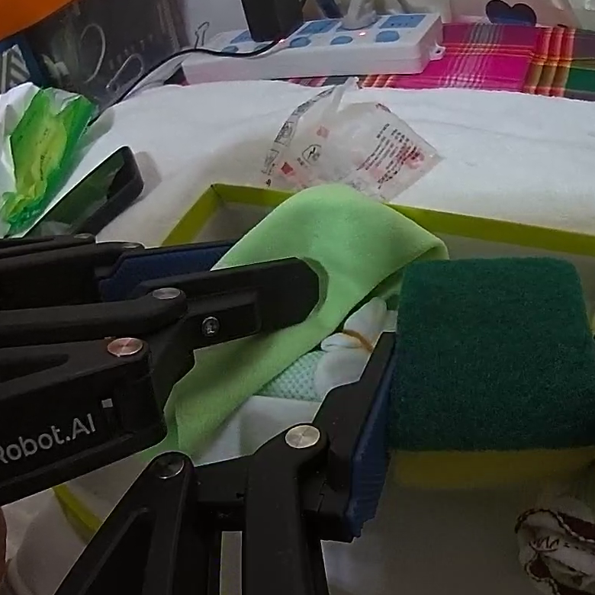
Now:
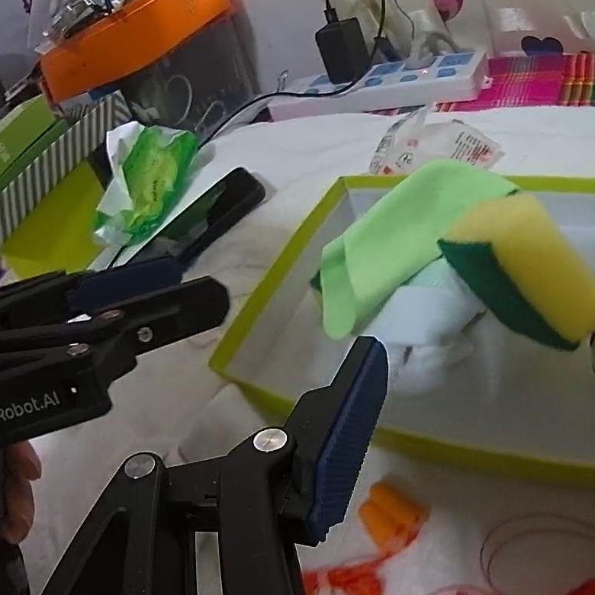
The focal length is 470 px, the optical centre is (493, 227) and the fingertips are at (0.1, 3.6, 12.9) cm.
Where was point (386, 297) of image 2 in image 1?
[235, 406]
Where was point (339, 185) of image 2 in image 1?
[212, 195]
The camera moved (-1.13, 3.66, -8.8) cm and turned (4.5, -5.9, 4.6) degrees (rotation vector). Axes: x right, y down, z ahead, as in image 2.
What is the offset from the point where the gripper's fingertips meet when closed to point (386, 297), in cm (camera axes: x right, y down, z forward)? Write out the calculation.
Same point in image 1: (235, 406)
Lens distortion: too large to triangulate
Estimated depth ≈ 18.7 cm
Right of the camera = (x - centre x) * depth / focal length = (386 - 493) * 18.7 / 470 = -4.3 cm
Down from the camera = (y - centre y) * depth / focal length = (297 - 227) * 18.7 / 470 = 2.8 cm
Offset = (right, down, depth) - fingertips = (-4.3, 2.8, 18.7) - (0.1, 3.6, 12.9) = (-4.4, -0.8, 5.8) cm
Would the fingertips close on that exact spot? no
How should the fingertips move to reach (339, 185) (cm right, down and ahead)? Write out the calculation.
Same point in image 1: (212, 195)
Lens distortion: large, but it mostly cancels out here
Without the rotation = (212, 195) rotated by (-4.5, 5.9, -4.6) degrees = (274, 252)
Shift in y = 252 - 185 = 67 px
Pixels from centre = 252 - 227 = 25 px
Depth = (focal length * move down - pixels from centre * move ahead) / shift = (470 * 3.66 - 25 * (-8.8)) / 67 = (1720.2 - (-220)) / 67 = 1940.2 / 67 = 29.0 cm
Right of the camera ≈ -9.8 cm
Down from the camera ≈ -2.7 cm
Offset = (right, down, depth) - fingertips = (-9.8, -2.7, 29.0) - (0.1, 3.6, 12.9) = (-9.9, -6.3, 16.1) cm
Would the fingertips close on that exact spot? no
